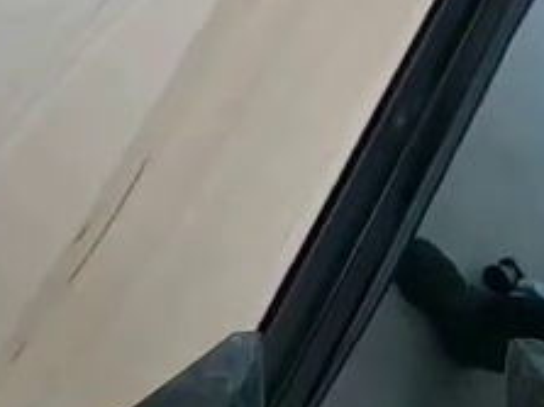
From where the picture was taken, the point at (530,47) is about 1.421 m away.
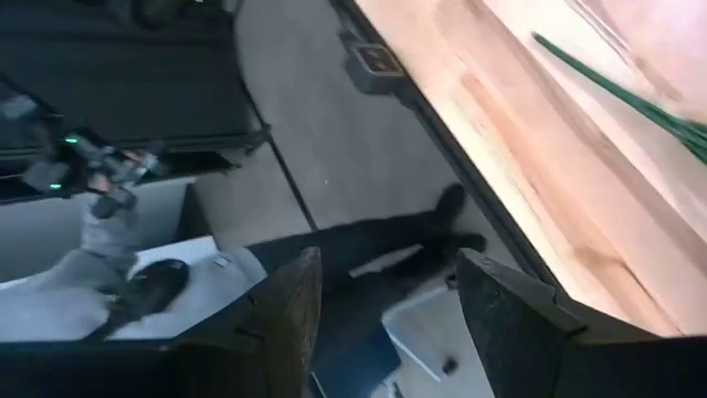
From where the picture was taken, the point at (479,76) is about 0.312 m away.
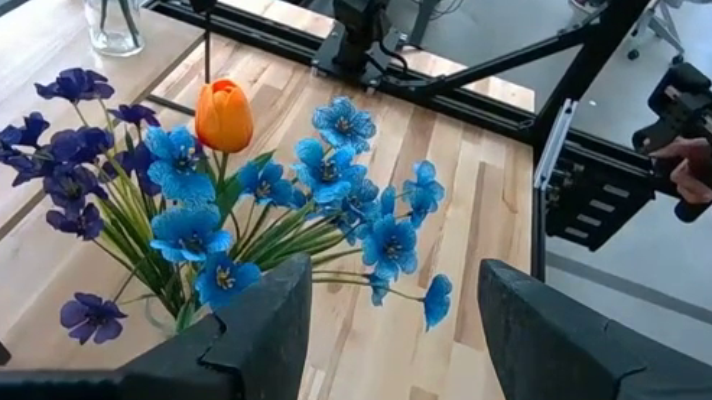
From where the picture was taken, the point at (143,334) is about 0.488 m away.
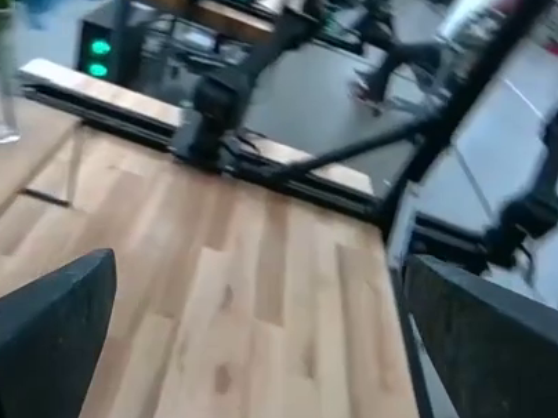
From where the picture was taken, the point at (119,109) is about 0.824 m away.
